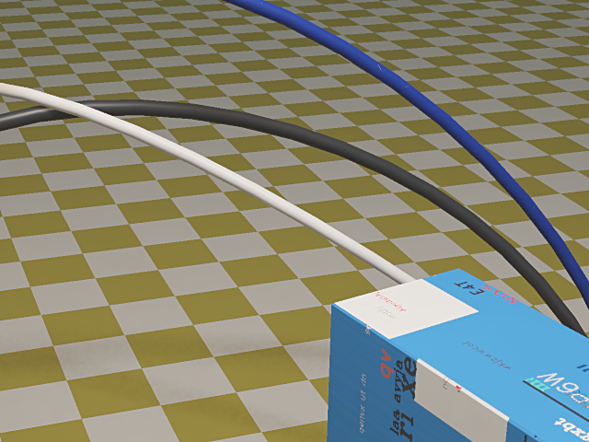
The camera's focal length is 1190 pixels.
Q1. What's the camera's distance to the spot at pixel (559,365), in centimeters? Use a full sentence.
A1. Along the camera's viewing axis, the spot at pixel (559,365) is 40.8 centimetres out.

Q2. Give the depth of the spot at pixel (466,406) relative to the camera. [centimeters] Use a full sentence.
A2. The distance from the camera to the spot at pixel (466,406) comes out to 39.2 centimetres.

Q3. Distance of the spot at pixel (577,328) from the lens, in centimeters? Use a full sentence.
A3. From where the picture was taken, the spot at pixel (577,328) is about 65.0 centimetres away.

Q4. How far into the scene is the spot at pixel (545,310), counting from the camera, in centimeters? Use a full sentence.
A4. The depth of the spot at pixel (545,310) is 88.7 centimetres.

Q5. Distance, the spot at pixel (416,333) to the spot at pixel (577,328), in centimeters? Use a full sentence.
A5. The direct distance between the spot at pixel (416,333) and the spot at pixel (577,328) works out to 24.9 centimetres.

Q6. The spot at pixel (416,333) or the spot at pixel (155,178): which one is farther away from the camera? Use a full sentence.
A6. Of the spot at pixel (416,333) and the spot at pixel (155,178), the more remote from the camera is the spot at pixel (155,178).

Q7. how far is the spot at pixel (545,310) from the spot at pixel (466,406) in real life
[centimeters] Use a full sentence.
A7. Taking depth into account, the spot at pixel (466,406) and the spot at pixel (545,310) are 51.2 centimetres apart.

Q8. Need depth of the spot at pixel (30,390) from the camera. [centimeters] Use a full sentence.
A8. The camera sees the spot at pixel (30,390) at a depth of 76.5 centimetres.

